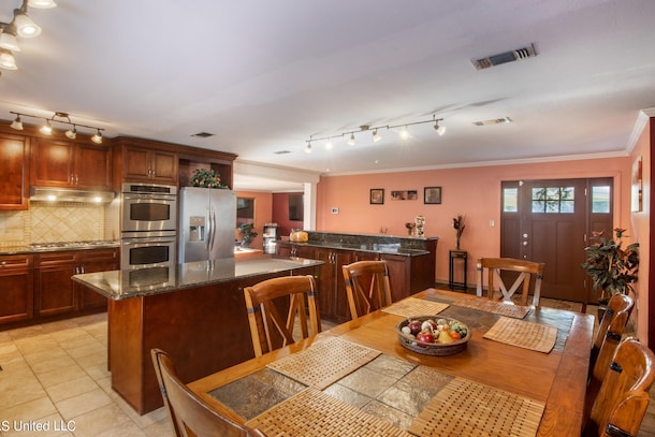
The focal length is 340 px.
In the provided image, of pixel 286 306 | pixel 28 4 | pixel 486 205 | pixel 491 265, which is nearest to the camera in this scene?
pixel 28 4

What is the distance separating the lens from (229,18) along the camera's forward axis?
176 cm

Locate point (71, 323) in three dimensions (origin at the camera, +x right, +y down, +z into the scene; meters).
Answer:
(-3.01, 1.24, 4.02)

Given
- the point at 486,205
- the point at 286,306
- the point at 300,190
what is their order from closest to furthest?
1. the point at 286,306
2. the point at 486,205
3. the point at 300,190

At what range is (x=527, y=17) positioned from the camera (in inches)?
68.1

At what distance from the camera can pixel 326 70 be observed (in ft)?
7.77

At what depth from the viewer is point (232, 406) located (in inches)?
39.4

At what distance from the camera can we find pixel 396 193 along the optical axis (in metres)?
7.39

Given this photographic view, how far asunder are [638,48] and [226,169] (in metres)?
5.19

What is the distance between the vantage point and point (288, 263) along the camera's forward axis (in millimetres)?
3122

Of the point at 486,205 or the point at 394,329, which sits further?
the point at 486,205

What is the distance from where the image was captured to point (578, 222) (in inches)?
213

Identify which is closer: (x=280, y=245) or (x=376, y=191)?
(x=280, y=245)

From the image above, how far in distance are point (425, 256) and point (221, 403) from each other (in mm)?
3488

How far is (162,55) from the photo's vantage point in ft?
7.19

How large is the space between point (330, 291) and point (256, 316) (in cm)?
276

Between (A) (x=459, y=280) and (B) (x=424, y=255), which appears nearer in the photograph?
(B) (x=424, y=255)

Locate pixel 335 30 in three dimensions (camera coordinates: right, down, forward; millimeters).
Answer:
(43, -1016, 1853)

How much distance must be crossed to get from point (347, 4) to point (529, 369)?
1.74m

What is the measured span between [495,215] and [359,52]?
499 centimetres

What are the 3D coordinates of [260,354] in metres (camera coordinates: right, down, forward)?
(-0.29, 0.59, 1.48)

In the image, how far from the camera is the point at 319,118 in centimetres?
357

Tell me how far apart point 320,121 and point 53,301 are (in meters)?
3.75
